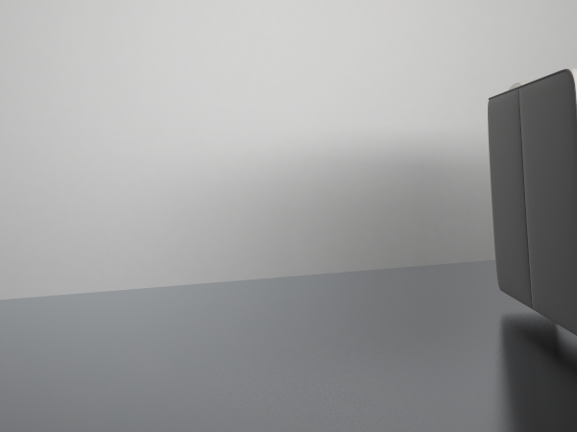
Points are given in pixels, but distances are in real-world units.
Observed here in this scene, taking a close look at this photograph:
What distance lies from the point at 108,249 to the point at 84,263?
10cm

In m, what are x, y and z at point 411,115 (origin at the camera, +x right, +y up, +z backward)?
(0.57, 0.46, -3.88)

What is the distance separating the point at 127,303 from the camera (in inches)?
119

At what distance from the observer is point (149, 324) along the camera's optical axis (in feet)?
8.50

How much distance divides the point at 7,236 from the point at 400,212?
5.58ft

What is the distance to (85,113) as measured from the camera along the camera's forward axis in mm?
3288

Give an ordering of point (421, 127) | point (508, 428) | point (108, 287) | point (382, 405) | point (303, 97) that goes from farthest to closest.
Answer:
1. point (421, 127)
2. point (303, 97)
3. point (108, 287)
4. point (382, 405)
5. point (508, 428)

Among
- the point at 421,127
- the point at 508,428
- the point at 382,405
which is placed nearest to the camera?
the point at 508,428

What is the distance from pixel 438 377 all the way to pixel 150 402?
0.60m

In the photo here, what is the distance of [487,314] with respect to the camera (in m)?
2.62

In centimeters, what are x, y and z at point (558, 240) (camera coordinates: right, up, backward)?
(64, -6, -206)

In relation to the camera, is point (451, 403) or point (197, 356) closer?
point (451, 403)

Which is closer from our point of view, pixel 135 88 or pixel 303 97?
pixel 135 88

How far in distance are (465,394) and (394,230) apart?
84.7 inches

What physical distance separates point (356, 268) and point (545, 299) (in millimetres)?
1613

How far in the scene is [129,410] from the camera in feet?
5.51

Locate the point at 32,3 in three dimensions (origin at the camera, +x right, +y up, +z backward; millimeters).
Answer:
(-997, 818, -3183)

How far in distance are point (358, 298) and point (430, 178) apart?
1107 mm

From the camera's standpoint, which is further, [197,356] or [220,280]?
[220,280]

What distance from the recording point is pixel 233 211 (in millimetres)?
3552

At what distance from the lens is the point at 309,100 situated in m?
3.67

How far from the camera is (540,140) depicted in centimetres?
215

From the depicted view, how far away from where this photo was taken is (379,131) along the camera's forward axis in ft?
12.5
